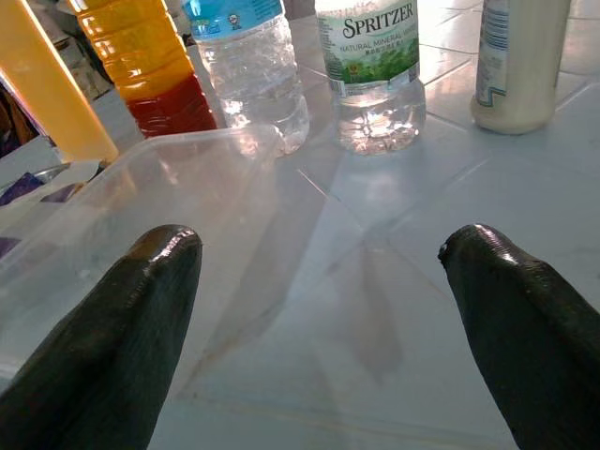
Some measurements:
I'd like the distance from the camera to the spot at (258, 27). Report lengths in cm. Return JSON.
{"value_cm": 23}
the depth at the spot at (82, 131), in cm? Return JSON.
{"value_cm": 34}
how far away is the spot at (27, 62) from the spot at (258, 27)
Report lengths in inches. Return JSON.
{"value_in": 8}
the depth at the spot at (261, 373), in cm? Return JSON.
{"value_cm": 15}
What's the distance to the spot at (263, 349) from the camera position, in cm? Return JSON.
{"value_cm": 16}
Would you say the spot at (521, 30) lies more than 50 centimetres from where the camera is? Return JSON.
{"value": false}
